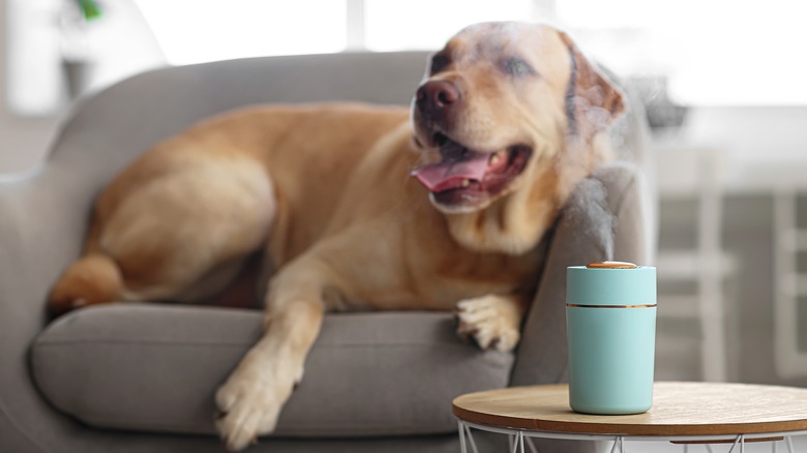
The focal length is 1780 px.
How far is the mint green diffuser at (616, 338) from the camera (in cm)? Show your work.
Opposite edges: (611, 262), (611, 415)
Physical size ≈ 14.4 cm
Size in pixels = 415 - 262 = 153 px
Depth = focal length × physical size / size in pixels = 1780 × 14.4 / 153 = 167.5 cm
